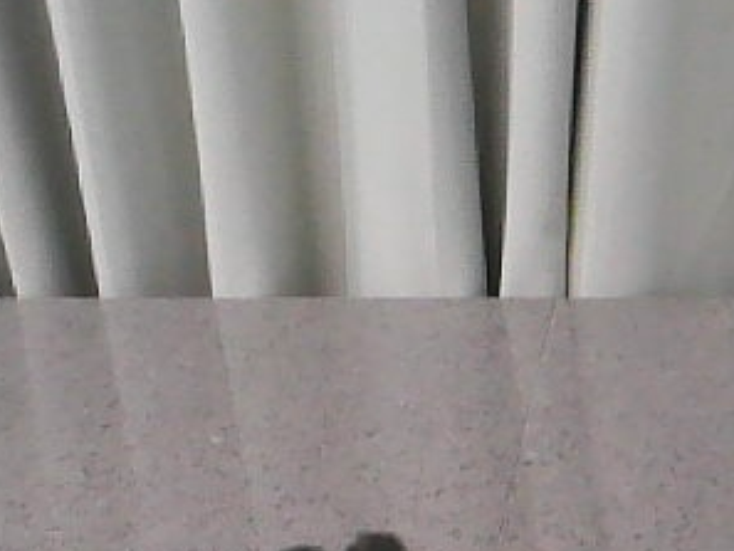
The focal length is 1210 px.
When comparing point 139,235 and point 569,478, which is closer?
point 569,478

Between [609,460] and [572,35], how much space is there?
0.853 ft

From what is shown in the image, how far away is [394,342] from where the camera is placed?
2.336ft

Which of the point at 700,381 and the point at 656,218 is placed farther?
the point at 656,218

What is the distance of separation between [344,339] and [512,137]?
157 millimetres

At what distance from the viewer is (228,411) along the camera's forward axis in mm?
647

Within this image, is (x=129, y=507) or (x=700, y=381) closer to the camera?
(x=129, y=507)

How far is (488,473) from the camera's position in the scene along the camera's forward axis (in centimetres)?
56.2

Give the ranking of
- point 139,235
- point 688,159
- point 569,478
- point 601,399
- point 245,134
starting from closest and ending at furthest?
1. point 569,478
2. point 601,399
3. point 688,159
4. point 245,134
5. point 139,235

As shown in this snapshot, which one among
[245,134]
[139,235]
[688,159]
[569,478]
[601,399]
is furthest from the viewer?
[139,235]

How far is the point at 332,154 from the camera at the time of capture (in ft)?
2.561

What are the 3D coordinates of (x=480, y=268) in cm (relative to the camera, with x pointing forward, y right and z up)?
(77.5, 7.2, 0.5)

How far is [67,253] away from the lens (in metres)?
0.862

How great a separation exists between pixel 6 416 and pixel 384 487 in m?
0.233

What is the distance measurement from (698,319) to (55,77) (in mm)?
447

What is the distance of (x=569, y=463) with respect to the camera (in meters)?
0.565

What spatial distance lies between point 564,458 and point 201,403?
205mm

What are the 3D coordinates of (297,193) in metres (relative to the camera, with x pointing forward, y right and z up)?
(0.801, -0.046, 0.054)

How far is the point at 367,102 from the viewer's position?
0.743 meters

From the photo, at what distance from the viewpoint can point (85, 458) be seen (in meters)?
0.609

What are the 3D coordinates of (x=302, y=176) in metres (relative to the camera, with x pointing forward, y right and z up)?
(0.798, -0.042, 0.065)

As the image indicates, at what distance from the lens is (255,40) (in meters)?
0.758

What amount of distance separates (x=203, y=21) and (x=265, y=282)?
177 millimetres
